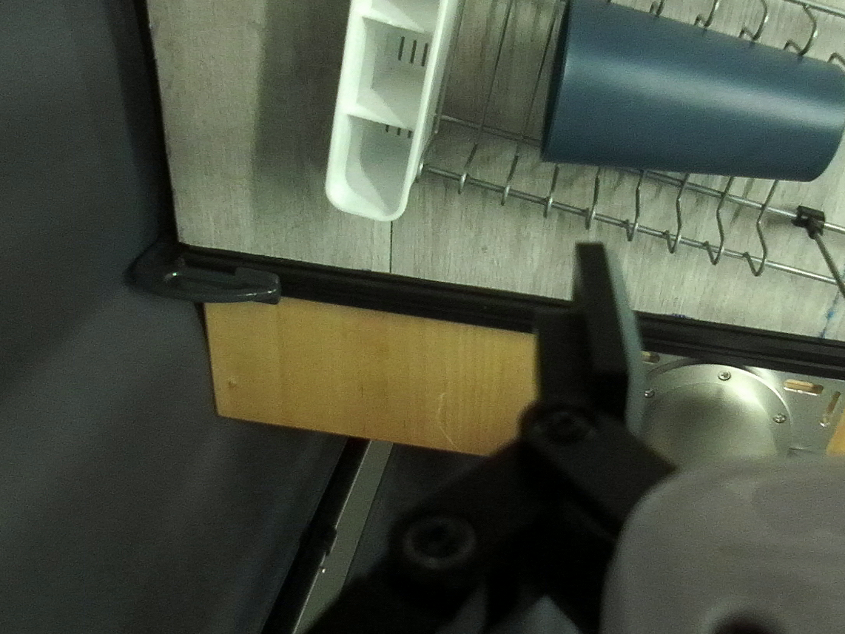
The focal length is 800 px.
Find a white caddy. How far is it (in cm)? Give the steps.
Position in the image: (445, 29)
Endpoints: (343, 52), (445, 68)
Span in the image = sqrt((445 - 343)**2 + (68 - 52)**2) = 103 px
True span ~ 5.0 cm
Depth = focal length * true span / span in the image = 800 * 5.0 / 103 = 38.8 cm
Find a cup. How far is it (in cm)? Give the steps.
Position in the image: (704, 95)
Endpoints: (687, 172), (710, 30)
Span in the image = sqrt((710 - 687)**2 + (172 - 30)**2) = 144 px
True span ~ 7.3 cm
Depth = focal length * true span / span in the image = 800 * 7.3 / 144 = 40.6 cm
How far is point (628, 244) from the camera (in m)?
0.536
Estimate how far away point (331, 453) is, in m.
0.844
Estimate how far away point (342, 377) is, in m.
0.621
